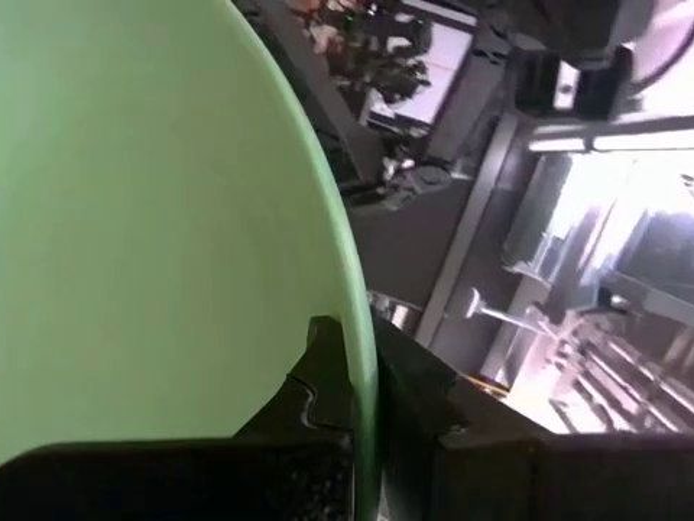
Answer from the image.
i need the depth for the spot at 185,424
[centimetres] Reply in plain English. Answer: Depth: 14.0 centimetres.
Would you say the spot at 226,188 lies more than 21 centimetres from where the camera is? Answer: no
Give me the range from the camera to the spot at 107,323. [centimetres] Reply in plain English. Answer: Somewhere near 15.5 centimetres.
